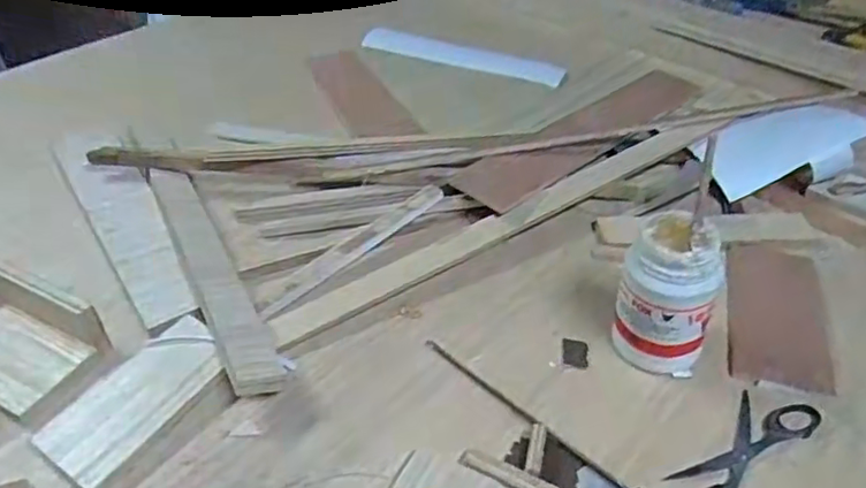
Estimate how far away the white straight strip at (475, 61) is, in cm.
108.0
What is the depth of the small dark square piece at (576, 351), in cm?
61.9
